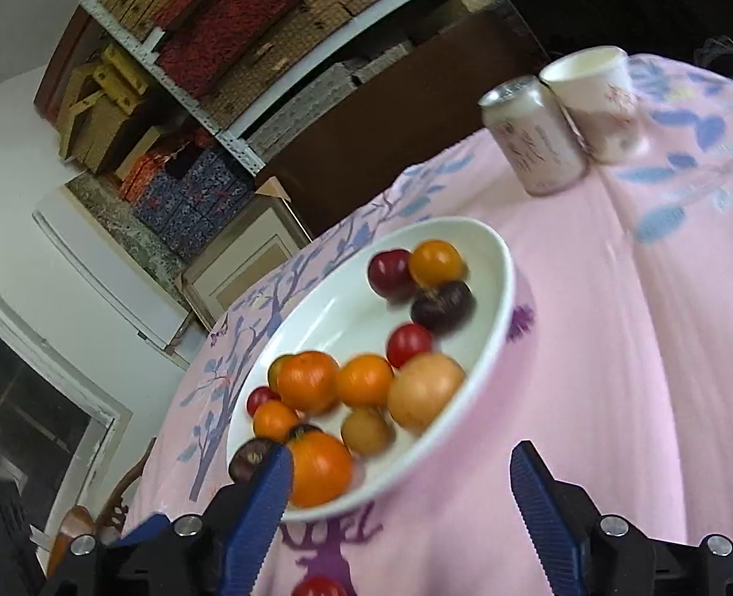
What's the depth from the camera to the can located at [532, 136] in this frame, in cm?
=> 26.5
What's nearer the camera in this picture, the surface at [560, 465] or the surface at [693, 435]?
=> surface at [693, 435]
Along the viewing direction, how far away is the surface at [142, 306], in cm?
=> 139.4
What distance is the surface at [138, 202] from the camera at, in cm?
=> 143.9
